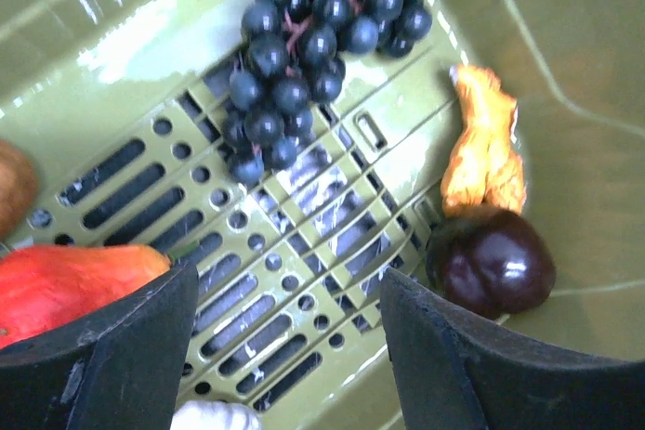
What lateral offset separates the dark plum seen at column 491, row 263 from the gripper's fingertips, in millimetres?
right 102

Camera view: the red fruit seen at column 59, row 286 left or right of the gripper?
left

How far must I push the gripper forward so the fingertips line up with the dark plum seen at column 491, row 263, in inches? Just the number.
1.3

